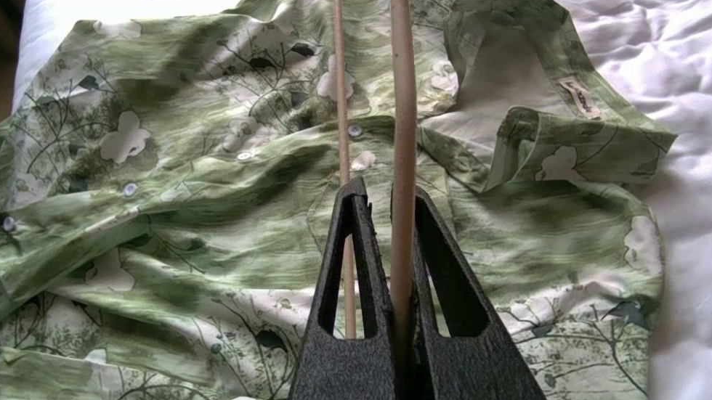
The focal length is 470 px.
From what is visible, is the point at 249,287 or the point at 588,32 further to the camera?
the point at 588,32

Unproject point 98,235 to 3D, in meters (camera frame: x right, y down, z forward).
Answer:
(-0.206, 0.028, 0.366)

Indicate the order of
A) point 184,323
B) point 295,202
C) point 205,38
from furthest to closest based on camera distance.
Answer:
1. point 205,38
2. point 295,202
3. point 184,323

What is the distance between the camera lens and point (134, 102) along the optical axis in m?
0.44

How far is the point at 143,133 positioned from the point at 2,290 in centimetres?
17.6

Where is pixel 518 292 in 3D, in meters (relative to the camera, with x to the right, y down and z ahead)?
(0.121, 0.070, 0.349)

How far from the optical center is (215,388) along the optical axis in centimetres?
31.9

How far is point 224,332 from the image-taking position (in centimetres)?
33.5

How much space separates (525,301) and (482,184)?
0.10 metres

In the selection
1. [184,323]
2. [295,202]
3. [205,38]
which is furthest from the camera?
[205,38]

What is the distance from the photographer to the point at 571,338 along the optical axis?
0.32m

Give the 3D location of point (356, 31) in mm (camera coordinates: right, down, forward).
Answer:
(0, -177, 495)

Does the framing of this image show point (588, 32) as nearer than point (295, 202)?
No

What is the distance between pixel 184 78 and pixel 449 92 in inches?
10.36

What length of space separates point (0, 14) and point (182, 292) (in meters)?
1.35

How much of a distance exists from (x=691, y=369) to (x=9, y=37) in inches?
65.88

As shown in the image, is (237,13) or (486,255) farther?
(237,13)

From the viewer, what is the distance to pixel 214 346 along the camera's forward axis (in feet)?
1.06

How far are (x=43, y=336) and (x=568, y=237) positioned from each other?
414 mm

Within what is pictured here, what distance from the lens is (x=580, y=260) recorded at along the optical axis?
355mm

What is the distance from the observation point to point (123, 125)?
436mm

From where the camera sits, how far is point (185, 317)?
0.34 metres

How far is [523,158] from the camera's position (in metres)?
0.38
